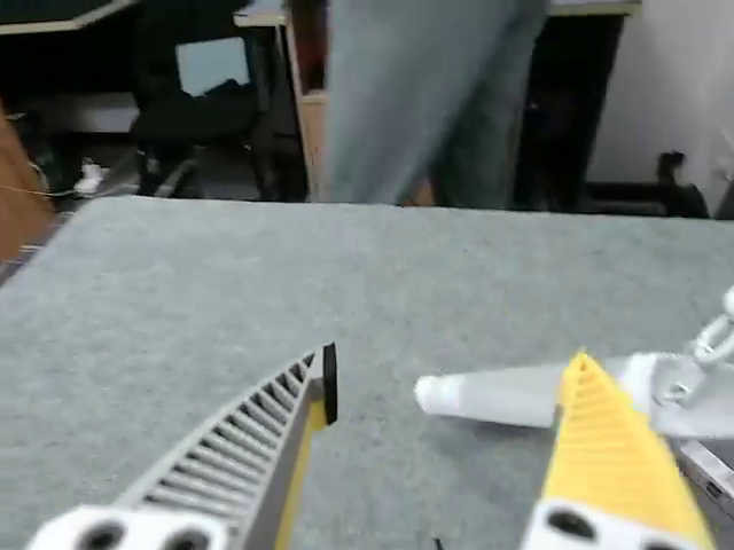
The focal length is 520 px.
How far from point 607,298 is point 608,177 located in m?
1.483

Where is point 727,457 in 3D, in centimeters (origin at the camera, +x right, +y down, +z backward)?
(25.0, 12.7, -34.8)

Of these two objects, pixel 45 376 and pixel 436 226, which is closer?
pixel 45 376

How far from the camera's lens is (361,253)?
1.723ft

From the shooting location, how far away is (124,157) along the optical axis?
2170 mm

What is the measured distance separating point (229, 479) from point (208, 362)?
36.5 cm

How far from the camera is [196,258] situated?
536 millimetres

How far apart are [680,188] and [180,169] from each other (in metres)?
1.720

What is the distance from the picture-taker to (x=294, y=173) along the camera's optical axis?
197.1cm

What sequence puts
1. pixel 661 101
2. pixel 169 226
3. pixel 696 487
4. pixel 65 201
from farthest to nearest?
pixel 65 201 > pixel 661 101 > pixel 169 226 > pixel 696 487

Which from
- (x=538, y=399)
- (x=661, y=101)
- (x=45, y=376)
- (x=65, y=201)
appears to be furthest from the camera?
(x=65, y=201)

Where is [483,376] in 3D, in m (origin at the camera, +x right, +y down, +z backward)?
(0.078, 0.065, -0.315)

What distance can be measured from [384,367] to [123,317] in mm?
245

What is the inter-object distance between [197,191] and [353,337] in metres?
1.596

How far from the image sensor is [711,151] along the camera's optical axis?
1.520 meters

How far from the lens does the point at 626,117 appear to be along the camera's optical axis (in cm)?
164.3

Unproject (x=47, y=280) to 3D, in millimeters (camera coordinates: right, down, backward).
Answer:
(-307, 12, -524)

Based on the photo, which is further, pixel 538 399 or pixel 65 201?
pixel 65 201

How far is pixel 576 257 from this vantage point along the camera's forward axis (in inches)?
19.88

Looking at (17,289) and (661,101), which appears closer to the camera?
(17,289)

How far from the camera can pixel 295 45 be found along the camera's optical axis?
1.450 meters

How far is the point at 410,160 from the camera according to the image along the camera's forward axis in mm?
822

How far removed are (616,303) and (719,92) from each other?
54.41 inches
